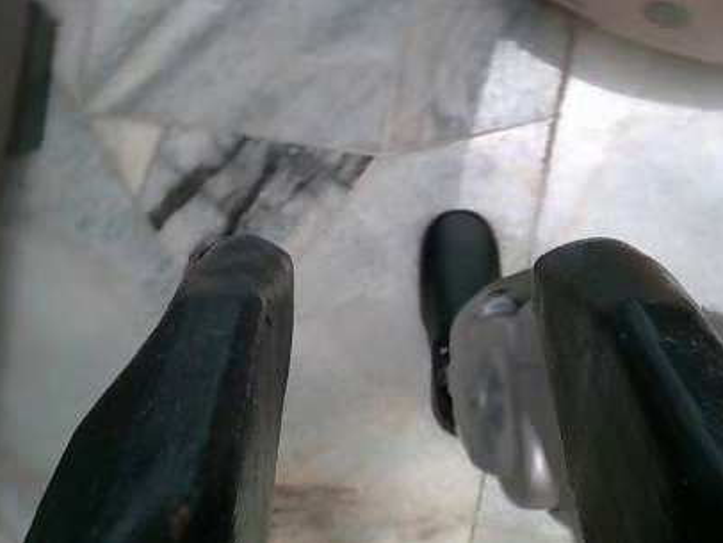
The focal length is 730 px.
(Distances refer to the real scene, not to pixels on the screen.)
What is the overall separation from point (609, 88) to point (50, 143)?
19.94 inches

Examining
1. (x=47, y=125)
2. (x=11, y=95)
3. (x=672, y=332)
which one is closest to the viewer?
(x=672, y=332)

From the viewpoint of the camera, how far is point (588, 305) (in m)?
0.08

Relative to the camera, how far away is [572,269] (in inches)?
3.63

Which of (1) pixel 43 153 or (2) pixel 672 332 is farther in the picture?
(1) pixel 43 153

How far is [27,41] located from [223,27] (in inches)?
6.53

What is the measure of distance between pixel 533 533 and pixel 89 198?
1.651 ft

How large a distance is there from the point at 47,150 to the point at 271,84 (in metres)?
0.22

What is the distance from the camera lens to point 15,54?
0.56 m

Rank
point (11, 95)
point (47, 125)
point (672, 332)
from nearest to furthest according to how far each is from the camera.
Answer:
1. point (672, 332)
2. point (11, 95)
3. point (47, 125)

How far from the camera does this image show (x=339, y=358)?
0.65 metres

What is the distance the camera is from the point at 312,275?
64.9 cm

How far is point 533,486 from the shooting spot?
0.32 m

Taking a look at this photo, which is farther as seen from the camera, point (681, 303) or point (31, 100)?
point (31, 100)

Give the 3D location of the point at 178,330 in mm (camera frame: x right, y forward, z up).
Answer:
(-18, 72, -6)

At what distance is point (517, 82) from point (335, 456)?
1.217 feet

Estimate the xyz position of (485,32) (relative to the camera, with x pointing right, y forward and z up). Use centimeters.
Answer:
(10.9, 61.2, 20.9)

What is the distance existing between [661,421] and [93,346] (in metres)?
0.67

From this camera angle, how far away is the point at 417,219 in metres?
0.63

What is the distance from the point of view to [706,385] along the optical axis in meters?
0.06

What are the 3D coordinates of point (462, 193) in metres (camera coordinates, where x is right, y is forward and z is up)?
(0.090, 0.628, 0.070)

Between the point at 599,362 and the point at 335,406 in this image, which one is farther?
the point at 335,406

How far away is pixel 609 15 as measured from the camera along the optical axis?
0.53m
